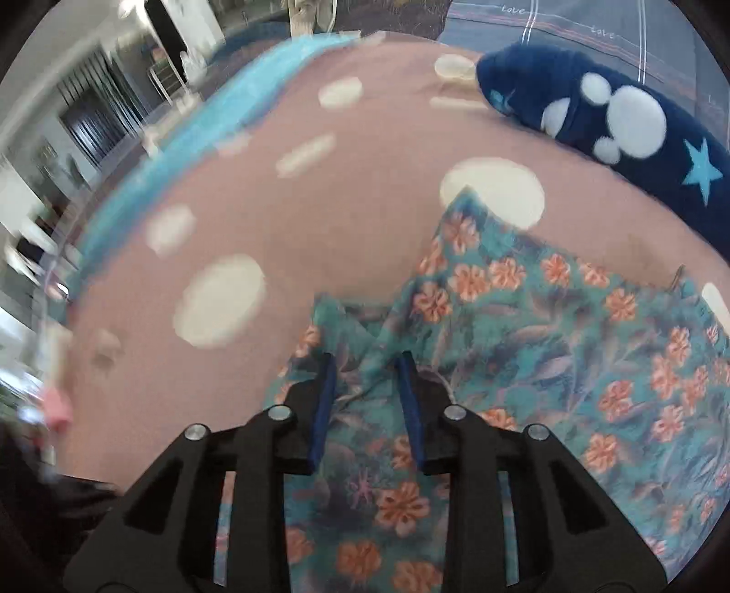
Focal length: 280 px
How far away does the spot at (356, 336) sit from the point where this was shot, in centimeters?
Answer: Approximately 11.8 centimeters.
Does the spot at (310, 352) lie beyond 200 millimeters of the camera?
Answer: no
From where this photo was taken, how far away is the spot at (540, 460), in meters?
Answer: Around 0.053 meters.
